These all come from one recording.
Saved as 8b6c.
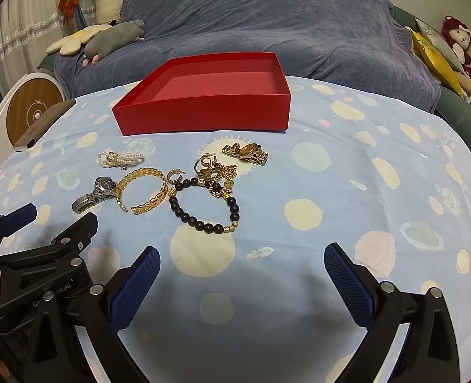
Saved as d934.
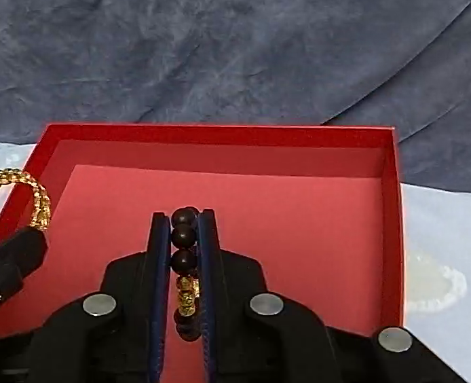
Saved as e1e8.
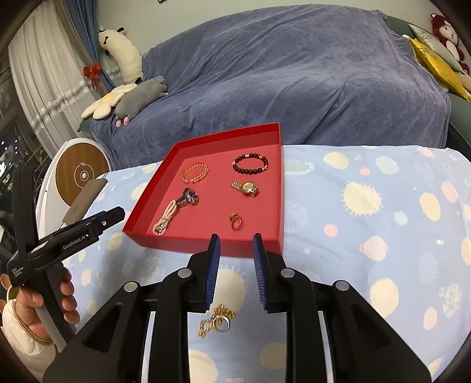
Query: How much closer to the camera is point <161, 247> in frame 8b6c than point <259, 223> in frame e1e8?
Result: 3.5 inches
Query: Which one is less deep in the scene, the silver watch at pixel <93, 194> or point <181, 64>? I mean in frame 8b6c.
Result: the silver watch at pixel <93, 194>
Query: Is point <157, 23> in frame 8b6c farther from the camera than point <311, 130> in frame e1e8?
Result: yes
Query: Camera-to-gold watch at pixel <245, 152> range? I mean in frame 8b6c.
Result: about 8.2 inches
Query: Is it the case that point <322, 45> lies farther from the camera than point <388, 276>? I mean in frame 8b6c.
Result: yes
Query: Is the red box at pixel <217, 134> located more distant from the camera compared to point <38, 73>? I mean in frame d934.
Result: no
